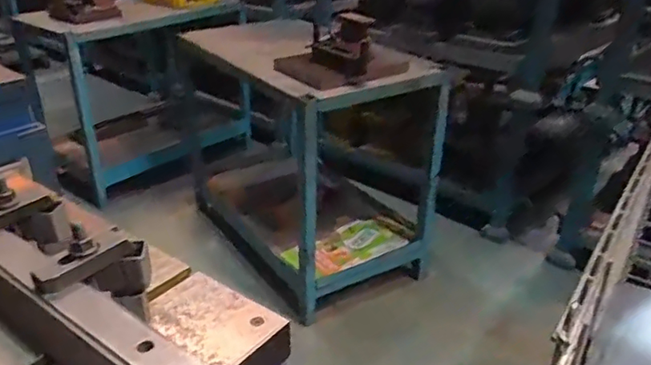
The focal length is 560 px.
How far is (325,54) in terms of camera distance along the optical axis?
1.57 meters

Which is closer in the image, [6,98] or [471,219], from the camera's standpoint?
[6,98]

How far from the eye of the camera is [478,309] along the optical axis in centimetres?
189.5

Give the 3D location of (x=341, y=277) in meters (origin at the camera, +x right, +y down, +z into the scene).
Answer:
(0.051, 0.300, 1.756)

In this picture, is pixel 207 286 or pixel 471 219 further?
pixel 471 219

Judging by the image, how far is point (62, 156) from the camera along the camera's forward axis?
2435 millimetres

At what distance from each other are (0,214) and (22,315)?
14.3cm

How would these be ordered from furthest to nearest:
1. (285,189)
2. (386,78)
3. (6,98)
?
(285,189)
(386,78)
(6,98)

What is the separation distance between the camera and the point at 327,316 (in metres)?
1.72

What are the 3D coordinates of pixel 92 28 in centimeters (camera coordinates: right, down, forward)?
(-97.9, -64.8, 230.6)

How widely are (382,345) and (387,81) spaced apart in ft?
2.71

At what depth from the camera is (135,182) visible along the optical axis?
2.35 meters

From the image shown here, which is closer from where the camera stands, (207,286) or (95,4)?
(207,286)

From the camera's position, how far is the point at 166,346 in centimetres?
44.7

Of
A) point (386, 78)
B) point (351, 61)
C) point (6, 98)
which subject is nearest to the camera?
point (6, 98)

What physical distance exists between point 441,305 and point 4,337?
152.6cm

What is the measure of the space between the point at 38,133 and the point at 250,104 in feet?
5.17

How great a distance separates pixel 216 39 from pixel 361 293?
97.5 cm

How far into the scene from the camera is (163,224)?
214.0cm

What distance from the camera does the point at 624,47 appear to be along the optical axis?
2280 mm

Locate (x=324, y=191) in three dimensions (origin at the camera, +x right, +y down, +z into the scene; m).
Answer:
(-0.006, 0.035, 2.061)

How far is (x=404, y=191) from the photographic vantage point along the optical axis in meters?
2.24

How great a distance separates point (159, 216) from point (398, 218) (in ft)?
3.10
